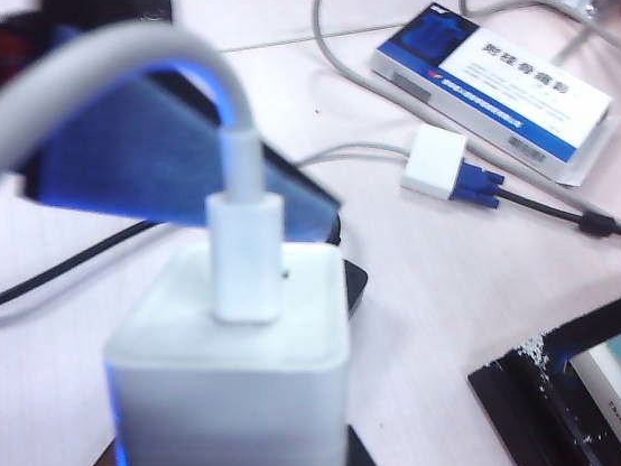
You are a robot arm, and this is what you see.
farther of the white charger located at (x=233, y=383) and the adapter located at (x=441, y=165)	the adapter
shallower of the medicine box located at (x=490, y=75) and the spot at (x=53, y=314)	the spot at (x=53, y=314)
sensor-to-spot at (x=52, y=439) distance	11.9 in
